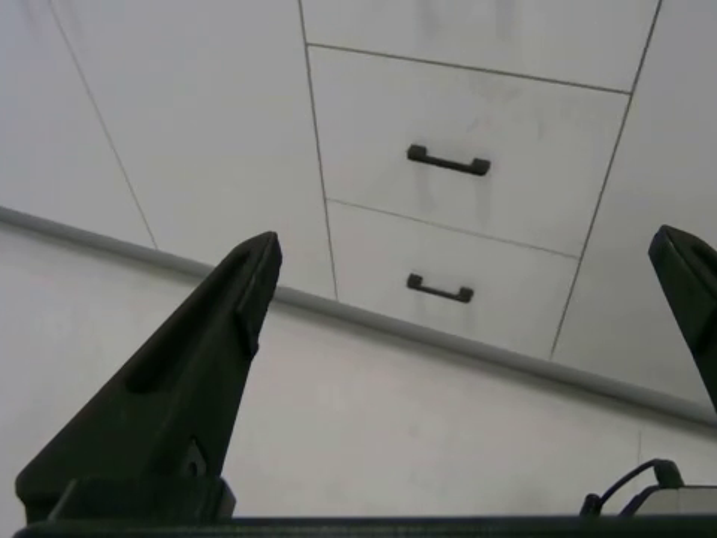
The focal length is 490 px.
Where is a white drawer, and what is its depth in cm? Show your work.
Position in the image: (560, 39)
Edges: (335, 45), (644, 45)
Span in pixels = 644 - 335 = 309 px
Actual span ≈ 33.2 cm
Distance = focal length · actual span / span in pixels = 490 · 33.2 / 309 = 52.6 cm
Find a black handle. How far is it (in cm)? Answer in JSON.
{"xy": [417, 154], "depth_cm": 60.3}
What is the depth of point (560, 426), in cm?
79.3
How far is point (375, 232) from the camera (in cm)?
71.8
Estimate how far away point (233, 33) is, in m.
0.593
